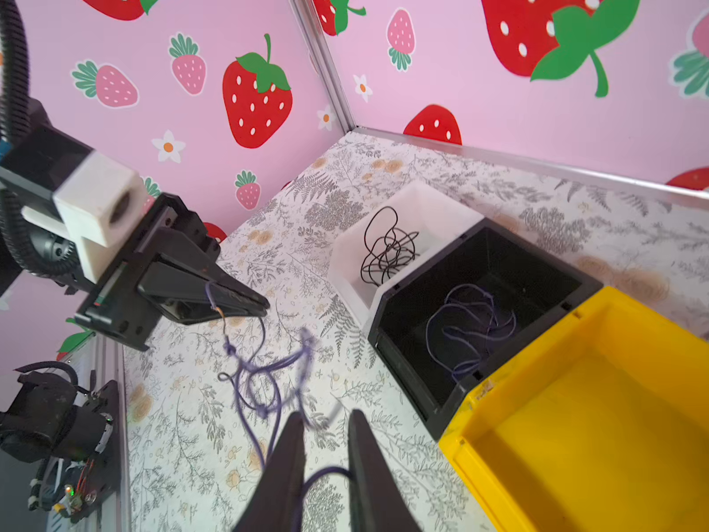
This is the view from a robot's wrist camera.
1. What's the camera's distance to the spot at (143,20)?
Approx. 49.6 centimetres.
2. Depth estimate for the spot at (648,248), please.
Approx. 34.7 centimetres.
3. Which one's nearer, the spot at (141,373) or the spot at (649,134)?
The spot at (649,134).
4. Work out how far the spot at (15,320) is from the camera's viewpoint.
Approx. 55.8 centimetres.
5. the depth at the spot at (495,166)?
Approx. 50.6 centimetres.
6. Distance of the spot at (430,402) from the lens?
Approx. 28.2 centimetres.
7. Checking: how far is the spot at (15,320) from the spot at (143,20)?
Approx. 62.2 centimetres.
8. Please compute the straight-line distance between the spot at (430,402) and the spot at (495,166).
Approx. 38.3 centimetres.
